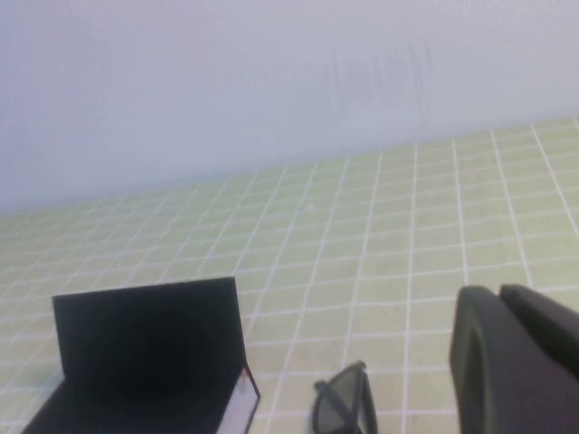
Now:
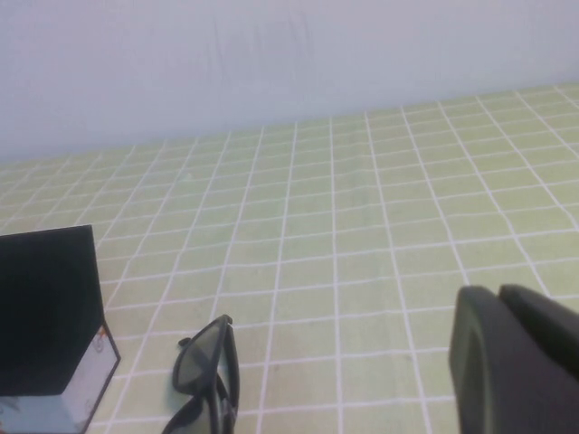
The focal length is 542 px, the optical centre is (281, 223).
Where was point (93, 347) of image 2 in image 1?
[237, 389]
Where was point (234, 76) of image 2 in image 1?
[352, 102]
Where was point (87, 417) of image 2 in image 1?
out of view
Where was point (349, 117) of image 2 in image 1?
[473, 136]
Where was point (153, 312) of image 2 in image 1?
[287, 350]
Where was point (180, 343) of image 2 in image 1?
[315, 384]
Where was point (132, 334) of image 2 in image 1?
[269, 372]
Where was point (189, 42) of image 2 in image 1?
[308, 73]
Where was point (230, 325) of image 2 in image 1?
[364, 370]
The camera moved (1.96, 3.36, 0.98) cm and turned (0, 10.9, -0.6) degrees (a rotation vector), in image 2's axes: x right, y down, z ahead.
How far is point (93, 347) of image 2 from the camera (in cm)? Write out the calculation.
In image 1: (237, 389)
Lens distortion: small
With the camera's turn undone = (237, 389) rotated by (0, -10.9, 0.6) degrees = (128, 394)
Parallax in y = 394 - 347 = 47 px
Pixels from centre = 394 - 223 = 171 px
Depth = (focal length * move down - pixels from centre * move ahead) / parallax = (542 * 3.36 - 171 * 0.98) / 47 = (1821.12 - 167.58) / 47 = 1653.54 / 47 = 35.2 cm
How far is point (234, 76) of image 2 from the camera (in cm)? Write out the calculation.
In image 1: (352, 102)
Lens distortion: small
With the camera's turn undone = (352, 102) rotated by (0, -10.9, 0.6) degrees = (250, 103)
Parallax in y = 103 - 76 = 27 px
Pixels from centre = 103 - 223 = -120 px
Depth = (focal length * move down - pixels from centre * move ahead) / parallax = (542 * 3.36 - (-120) * 0.98) / 27 = (1821.12 - (-117.6)) / 27 = 1938.72 / 27 = 71.8 cm
